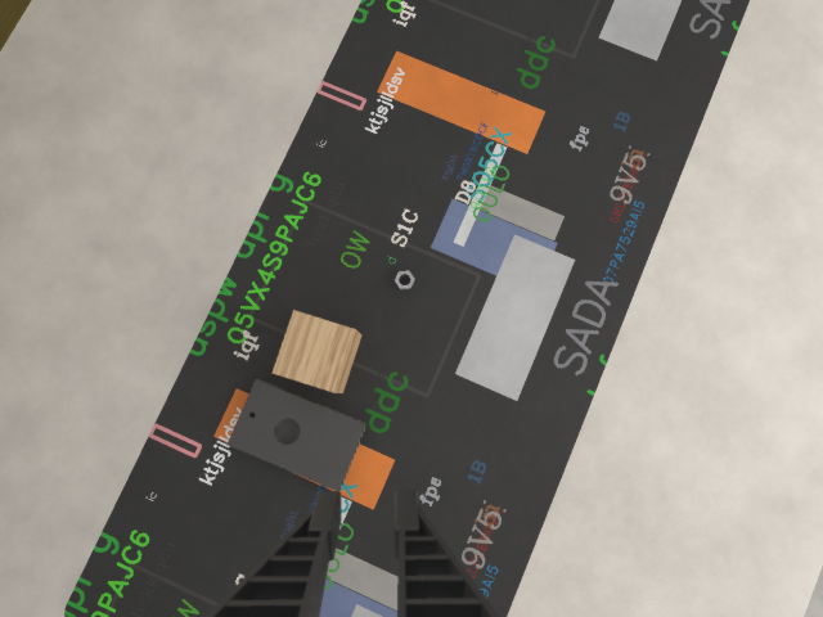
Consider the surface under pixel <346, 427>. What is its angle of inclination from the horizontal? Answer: roughly 0 degrees
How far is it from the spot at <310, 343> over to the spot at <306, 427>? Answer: roughly 6.5 cm
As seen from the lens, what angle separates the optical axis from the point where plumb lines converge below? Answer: roughly 8 degrees
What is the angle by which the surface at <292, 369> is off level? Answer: roughly 0 degrees
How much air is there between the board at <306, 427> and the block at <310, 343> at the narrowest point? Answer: roughly 1.0 cm
